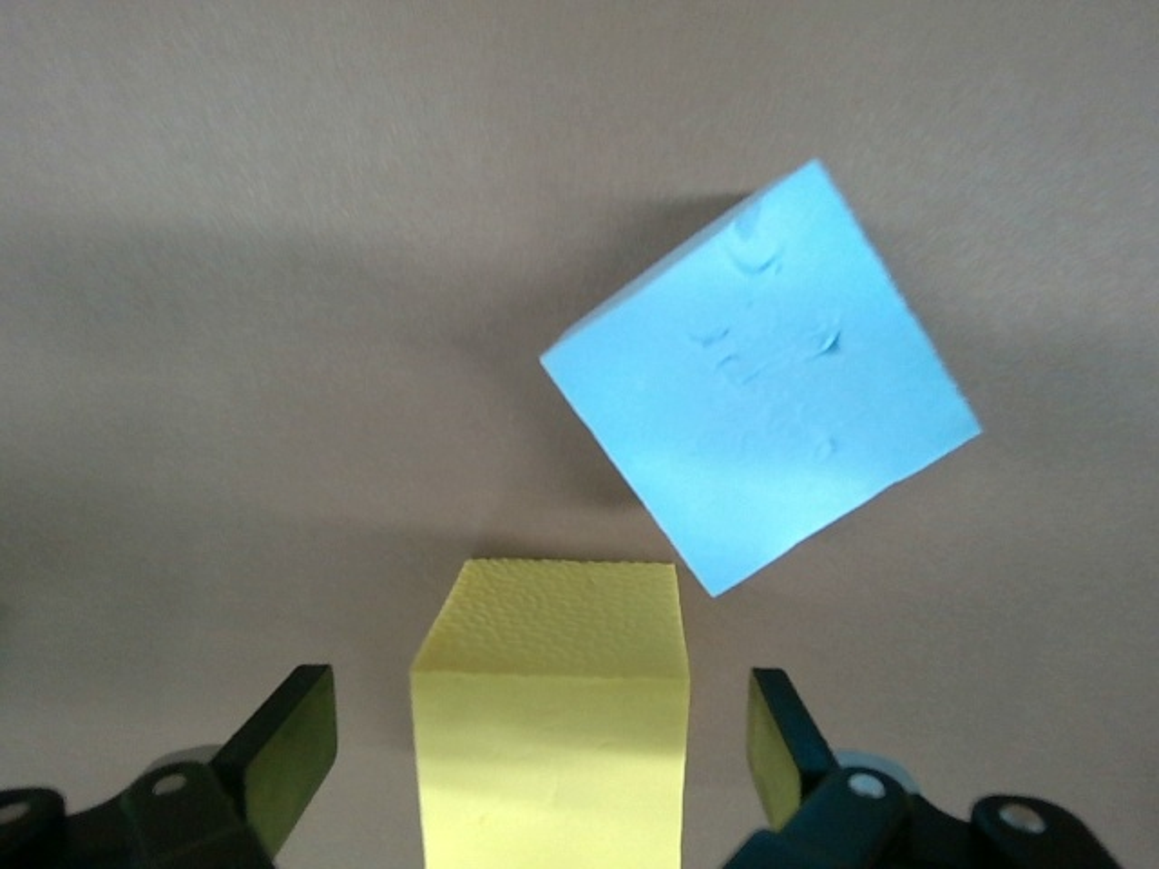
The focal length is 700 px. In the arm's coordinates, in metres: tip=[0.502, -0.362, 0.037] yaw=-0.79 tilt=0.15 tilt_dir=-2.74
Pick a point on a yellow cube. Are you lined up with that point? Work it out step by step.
Yellow cube: at (553, 716)
Going straight down, the gripper lands at: (541, 707)
Error right in the picture ≈ 0.004 m
Error up in the picture ≈ 0.007 m
Picture right, in the arm's axes = (cos(yaw), sin(yaw)) = (cos(-0.79), sin(-0.79)) = (0.704, -0.710)
Picture up, in the arm's axes = (-sin(yaw), cos(yaw)) = (0.710, 0.704)
Move = error right × picture right + error up × picture up = 0.004 × (0.704, -0.710) + 0.007 × (0.710, 0.704) = (0.008, 0.002) m
New position = tip + move = (0.502, -0.362) + (0.008, 0.002) = (0.510, -0.360) m
Distance to move = √(0.008² + 0.002²) = 0.008 m
Lined up (within 0.02 m)? 0.008 < 0.02, so yes
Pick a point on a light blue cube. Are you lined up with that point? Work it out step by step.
Light blue cube: at (759, 399)
Going straight down, the gripper lands at: (541, 707)
Error right in the picture ≈ 0.044 m
Error up in the picture ≈ 0.076 m
Picture right, in the arm's axes = (cos(yaw), sin(yaw)) = (cos(-0.79), sin(-0.79)) = (0.704, -0.710)
Picture up, in the arm's axes = (-sin(yaw), cos(yaw)) = (0.710, 0.704)
Move = error right × picture right + error up × picture up = 0.044 × (0.704, -0.710) + 0.076 × (0.710, 0.704) = (0.085, 0.022) m
New position = tip + move = (0.502, -0.362) + (0.085, 0.022) = (0.587, -0.340) m
Distance to move = √(0.085² + 0.022²) = 0.088 m
Lined up (within 0.02 m)? 0.088 ≥ 0.02, so no
